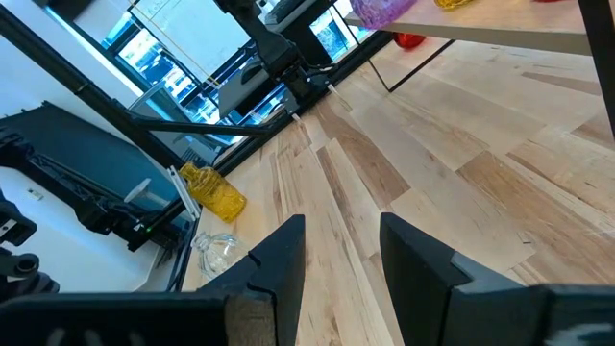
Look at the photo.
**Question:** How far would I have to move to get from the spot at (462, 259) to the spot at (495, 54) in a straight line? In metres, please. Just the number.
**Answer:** 0.45

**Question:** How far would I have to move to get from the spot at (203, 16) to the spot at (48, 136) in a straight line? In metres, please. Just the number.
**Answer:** 1.78

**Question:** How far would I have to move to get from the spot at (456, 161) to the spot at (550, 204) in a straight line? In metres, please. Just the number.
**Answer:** 0.10

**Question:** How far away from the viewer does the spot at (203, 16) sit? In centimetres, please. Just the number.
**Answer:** 304

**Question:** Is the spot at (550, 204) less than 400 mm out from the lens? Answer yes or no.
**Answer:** Yes.

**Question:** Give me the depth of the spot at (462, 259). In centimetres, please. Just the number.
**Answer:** 7

